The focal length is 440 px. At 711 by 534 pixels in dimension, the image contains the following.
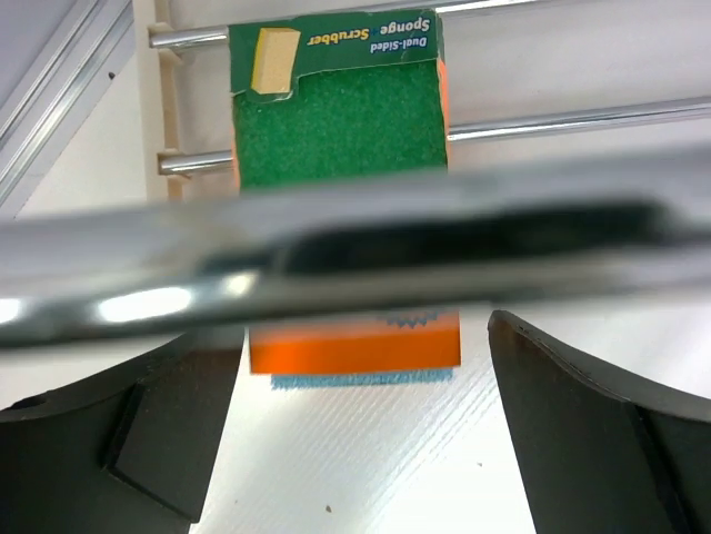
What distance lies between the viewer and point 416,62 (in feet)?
0.46

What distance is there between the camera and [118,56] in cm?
21.8

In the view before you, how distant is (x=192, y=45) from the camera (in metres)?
0.20

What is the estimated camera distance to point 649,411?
0.07 m

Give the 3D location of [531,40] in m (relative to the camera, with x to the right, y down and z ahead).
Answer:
(0.081, -0.108, 0.205)

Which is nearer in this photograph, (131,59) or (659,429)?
(659,429)

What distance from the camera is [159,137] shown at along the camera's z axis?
0.641ft

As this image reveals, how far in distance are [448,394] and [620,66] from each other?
0.18 m

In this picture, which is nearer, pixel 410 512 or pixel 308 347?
pixel 308 347

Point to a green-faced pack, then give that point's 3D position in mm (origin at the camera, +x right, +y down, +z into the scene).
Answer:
(339, 124), at (-7, -46, 140)

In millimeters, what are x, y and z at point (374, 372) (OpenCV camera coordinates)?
(5, 35, 146)

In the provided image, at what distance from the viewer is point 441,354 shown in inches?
5.68

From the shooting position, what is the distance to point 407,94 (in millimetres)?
139

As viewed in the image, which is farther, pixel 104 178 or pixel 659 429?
pixel 104 178

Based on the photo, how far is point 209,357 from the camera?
0.397 feet

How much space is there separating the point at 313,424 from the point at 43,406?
0.545 ft

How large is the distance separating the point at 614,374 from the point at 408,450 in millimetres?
154

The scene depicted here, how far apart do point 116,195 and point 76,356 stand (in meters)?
0.09
